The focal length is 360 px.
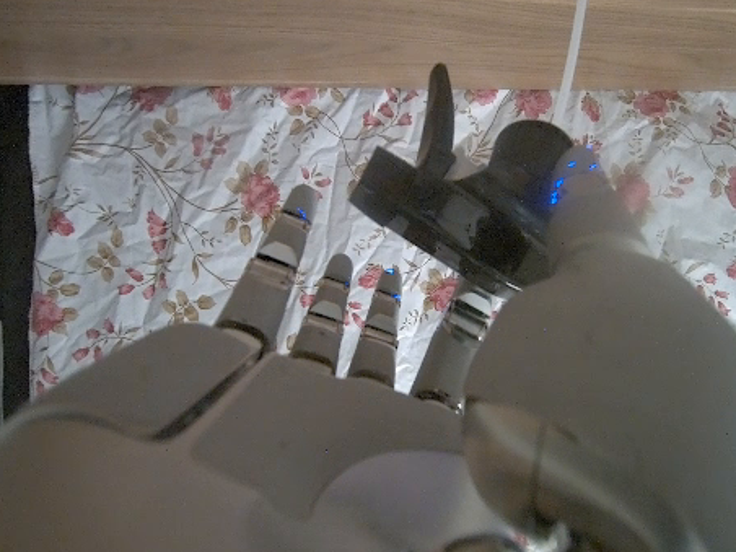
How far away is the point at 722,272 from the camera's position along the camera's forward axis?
1.651 feet

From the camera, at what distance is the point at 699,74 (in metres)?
0.536

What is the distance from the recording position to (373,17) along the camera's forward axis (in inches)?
16.85

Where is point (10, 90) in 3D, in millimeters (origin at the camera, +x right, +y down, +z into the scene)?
(-479, -231, 575)

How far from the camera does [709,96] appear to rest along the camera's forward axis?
58.6 cm

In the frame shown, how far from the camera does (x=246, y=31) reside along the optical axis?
452 mm

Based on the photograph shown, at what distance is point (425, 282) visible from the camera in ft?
1.811

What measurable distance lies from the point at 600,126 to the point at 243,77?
54.4 cm

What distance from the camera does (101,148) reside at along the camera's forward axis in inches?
22.34

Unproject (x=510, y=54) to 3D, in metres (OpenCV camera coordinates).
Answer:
(0.198, -0.280, 0.492)

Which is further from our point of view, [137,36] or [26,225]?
[26,225]

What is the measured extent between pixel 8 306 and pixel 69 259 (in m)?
0.110

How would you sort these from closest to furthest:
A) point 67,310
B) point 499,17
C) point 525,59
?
1. point 499,17
2. point 525,59
3. point 67,310

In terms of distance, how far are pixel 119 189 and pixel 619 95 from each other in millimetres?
783

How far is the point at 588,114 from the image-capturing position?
56.5cm

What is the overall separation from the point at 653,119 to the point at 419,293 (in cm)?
47.6

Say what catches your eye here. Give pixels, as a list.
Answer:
- black spray cap (455, 209)

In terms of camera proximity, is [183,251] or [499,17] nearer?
[499,17]
